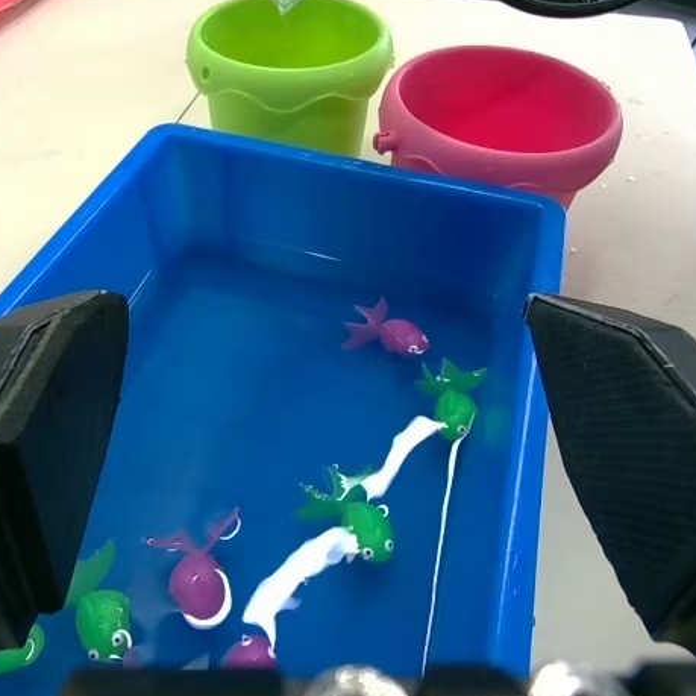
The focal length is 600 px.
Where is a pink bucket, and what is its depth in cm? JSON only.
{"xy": [502, 116], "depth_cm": 33.1}
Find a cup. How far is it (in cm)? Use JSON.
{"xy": [294, 76], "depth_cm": 30.1}
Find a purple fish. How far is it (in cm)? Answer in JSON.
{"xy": [402, 335], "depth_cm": 27.6}
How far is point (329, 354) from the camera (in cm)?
28.1
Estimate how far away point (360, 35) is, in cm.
35.4
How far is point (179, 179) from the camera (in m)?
0.293
